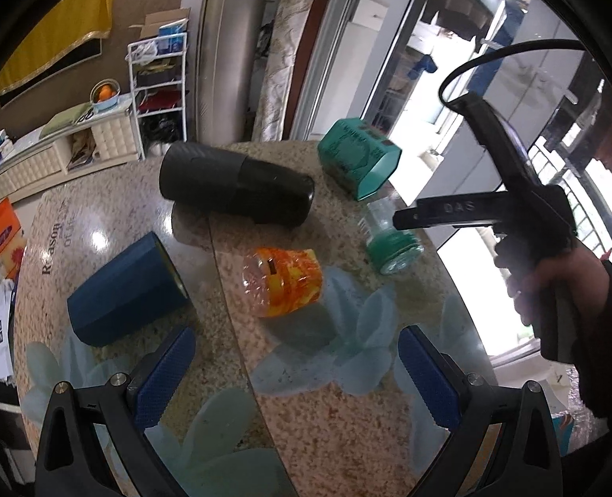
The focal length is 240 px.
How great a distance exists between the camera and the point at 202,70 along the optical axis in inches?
39.67

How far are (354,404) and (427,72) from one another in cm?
167.3

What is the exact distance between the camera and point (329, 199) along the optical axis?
13.74 inches

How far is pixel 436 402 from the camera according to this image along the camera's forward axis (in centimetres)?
6.7

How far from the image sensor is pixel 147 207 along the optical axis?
10.49 inches

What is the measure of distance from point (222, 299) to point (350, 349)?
0.142 metres

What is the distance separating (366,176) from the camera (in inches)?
12.02

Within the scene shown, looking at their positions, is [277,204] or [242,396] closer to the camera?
[242,396]

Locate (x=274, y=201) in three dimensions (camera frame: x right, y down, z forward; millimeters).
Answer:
(-33, -50, 254)

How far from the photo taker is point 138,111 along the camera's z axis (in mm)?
1003

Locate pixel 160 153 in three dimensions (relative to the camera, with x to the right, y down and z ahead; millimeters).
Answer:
(-939, -632, 1294)

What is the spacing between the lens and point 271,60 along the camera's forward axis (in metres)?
1.007

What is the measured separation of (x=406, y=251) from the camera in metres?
0.254

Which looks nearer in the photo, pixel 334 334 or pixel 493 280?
pixel 334 334

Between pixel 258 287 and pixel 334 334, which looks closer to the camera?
pixel 258 287

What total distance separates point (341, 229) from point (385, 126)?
1789mm

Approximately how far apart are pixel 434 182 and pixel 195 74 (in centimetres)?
136.6

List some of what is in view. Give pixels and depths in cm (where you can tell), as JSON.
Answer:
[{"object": "low white cabinet", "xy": [60, 153]}, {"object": "dark blue cup", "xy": [123, 290], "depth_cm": 15.0}, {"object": "orange box", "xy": [2, 232]}, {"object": "round stone table", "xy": [345, 422], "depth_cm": 19.0}, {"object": "black flask", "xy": [236, 185], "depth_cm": 23.8}, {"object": "orange cup", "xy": [284, 282], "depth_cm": 19.1}]
